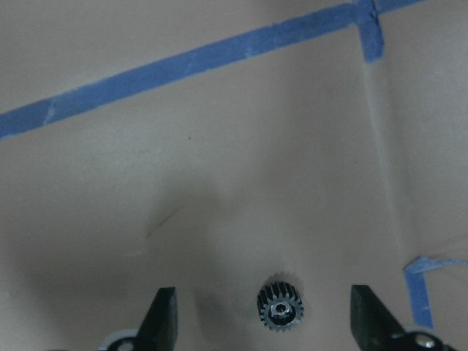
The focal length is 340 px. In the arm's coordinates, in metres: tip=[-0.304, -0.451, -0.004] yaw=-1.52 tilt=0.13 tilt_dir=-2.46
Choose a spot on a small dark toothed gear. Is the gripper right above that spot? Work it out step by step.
Small dark toothed gear: pixel (278, 300)
Where the gripper would land: (259, 289)
Error right in the image ≈ 0.009 m
Error up in the image ≈ -0.003 m
Image right, in the arm's axes = (cos(yaw), sin(yaw)) = (cos(-1.52), sin(-1.52)) = (0.051, -0.999)
Image up, in the arm's axes = (-sin(yaw), cos(yaw)) = (0.999, 0.051)
Move = error right * image right + error up * image up = 0.009 * (0.051, -0.999) + (-0.003) * (0.999, 0.051) = (-0.003, -0.009) m
Goal = tip + move = (-0.304, -0.451) + (-0.003, -0.009) = (-0.307, -0.460) m
Length of the move = sqrt((-0.003)^2 + (-0.009)^2) = 0.009 m
Lined up (within 0.02 m)? 0.009 < 0.02, so yes
